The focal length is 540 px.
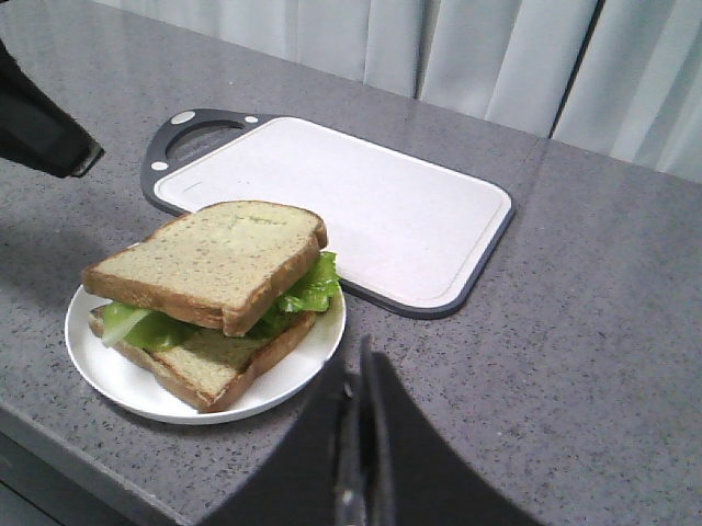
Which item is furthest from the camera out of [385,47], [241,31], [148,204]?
[241,31]

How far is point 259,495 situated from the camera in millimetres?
67

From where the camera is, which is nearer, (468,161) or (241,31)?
(468,161)

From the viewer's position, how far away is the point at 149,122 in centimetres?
63.0

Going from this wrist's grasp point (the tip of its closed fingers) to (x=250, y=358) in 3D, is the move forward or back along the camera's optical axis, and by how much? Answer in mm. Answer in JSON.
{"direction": "forward", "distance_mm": 221}

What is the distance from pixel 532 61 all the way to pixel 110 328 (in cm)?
60.4

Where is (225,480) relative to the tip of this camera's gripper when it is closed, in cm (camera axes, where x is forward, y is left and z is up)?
(18.1, 7.0, -9.4)

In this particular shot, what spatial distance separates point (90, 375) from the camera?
325 millimetres

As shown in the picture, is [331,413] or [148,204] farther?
[148,204]

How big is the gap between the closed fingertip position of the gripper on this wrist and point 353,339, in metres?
0.28

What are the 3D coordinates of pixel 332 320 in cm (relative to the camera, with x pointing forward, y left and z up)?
(38.7, 1.1, -5.0)

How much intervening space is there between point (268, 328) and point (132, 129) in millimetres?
373

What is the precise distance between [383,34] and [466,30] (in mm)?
116

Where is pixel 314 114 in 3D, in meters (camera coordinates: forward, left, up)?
(0.706, 0.044, 0.177)

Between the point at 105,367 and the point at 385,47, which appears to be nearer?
the point at 105,367

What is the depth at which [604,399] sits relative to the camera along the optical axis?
14.79 inches

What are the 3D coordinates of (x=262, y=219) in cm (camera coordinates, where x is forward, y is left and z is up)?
(39.8, 6.3, 2.3)

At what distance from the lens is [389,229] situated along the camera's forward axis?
0.50 metres

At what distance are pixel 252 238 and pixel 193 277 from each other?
0.06m

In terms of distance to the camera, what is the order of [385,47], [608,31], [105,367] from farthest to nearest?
[385,47], [608,31], [105,367]

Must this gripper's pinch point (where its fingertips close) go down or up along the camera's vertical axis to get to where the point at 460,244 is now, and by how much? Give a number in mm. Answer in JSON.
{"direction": "up", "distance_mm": 37}

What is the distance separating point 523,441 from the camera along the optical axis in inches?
13.41

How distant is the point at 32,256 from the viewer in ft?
1.39

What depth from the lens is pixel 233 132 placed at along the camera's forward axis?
2.052 feet

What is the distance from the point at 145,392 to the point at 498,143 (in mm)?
538

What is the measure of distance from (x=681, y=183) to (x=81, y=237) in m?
0.67

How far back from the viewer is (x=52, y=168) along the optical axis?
0.30m
